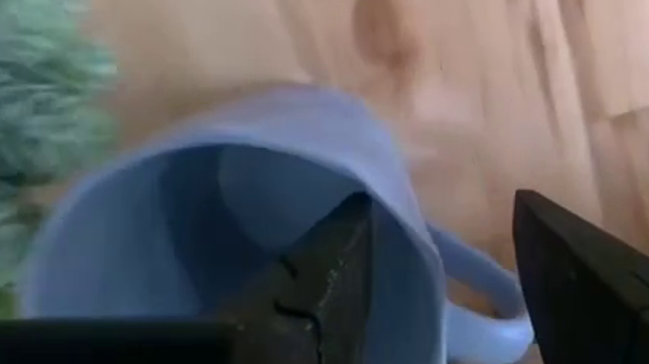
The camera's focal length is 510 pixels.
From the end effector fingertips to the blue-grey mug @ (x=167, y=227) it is 0.091 m.
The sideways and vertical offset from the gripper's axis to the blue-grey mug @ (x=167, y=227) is 0.080 m to the left and 0.026 m down.
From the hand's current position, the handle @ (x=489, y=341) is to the right.
